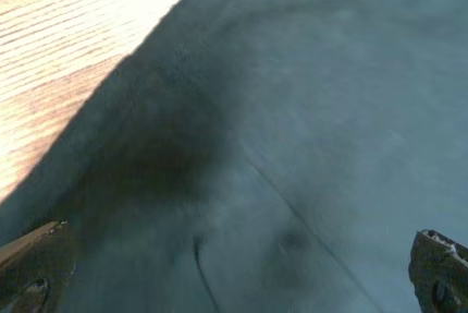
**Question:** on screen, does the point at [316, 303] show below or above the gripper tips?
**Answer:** The point at [316, 303] appears below the gripper tips in the camera image.

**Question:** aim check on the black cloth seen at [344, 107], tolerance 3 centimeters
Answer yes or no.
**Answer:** No.

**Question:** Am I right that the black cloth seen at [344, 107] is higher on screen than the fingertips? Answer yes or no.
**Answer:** Yes.

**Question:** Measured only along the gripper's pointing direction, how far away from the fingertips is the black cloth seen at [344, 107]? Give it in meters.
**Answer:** 0.094 meters in the pointing direction.

